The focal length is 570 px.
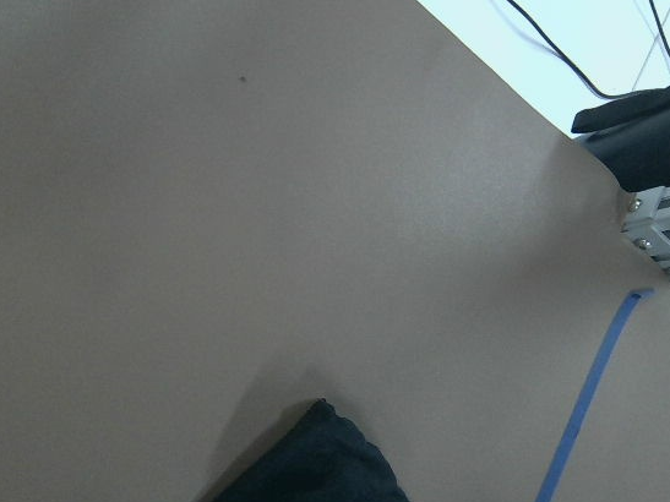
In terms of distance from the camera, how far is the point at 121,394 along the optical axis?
0.254 metres

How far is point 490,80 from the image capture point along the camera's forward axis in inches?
14.40

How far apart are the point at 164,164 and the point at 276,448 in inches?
5.83

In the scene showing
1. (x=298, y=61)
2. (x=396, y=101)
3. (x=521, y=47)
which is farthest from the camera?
(x=521, y=47)

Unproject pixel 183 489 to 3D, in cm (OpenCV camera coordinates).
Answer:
(-7.0, 10.9, 25.7)

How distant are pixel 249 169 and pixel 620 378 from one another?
271mm

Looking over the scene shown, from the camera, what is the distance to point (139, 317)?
0.262 meters

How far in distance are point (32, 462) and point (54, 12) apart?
20.5 cm

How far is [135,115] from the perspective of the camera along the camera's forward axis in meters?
0.277

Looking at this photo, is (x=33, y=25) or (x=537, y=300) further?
(x=537, y=300)

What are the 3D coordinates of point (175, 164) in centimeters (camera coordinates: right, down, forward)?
(-7.8, -4.2, 28.1)

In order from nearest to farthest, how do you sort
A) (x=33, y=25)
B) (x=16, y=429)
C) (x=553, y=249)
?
(x=16, y=429) < (x=33, y=25) < (x=553, y=249)

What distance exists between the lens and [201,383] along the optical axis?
10.56 inches

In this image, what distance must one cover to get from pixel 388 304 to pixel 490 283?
0.070 m

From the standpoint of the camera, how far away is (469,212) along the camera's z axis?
1.129 ft

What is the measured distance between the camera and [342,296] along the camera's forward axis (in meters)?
0.304

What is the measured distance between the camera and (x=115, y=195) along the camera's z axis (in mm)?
267

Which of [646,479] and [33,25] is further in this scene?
[646,479]

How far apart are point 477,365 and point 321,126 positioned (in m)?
0.162

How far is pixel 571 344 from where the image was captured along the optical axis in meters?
0.358

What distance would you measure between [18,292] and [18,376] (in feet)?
0.119

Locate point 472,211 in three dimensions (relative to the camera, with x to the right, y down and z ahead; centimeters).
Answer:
(8.2, -2.4, 34.5)
